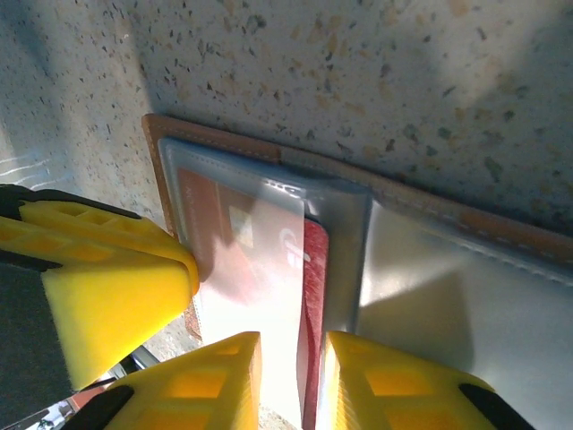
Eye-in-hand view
is the wallet at pixel [462, 287] left of the jaws
Reply YES or NO. Answer: NO
Looking through the wrist camera, do I go up or down to face the wallet at pixel [462, 287] head-on? Answer: Looks like up.
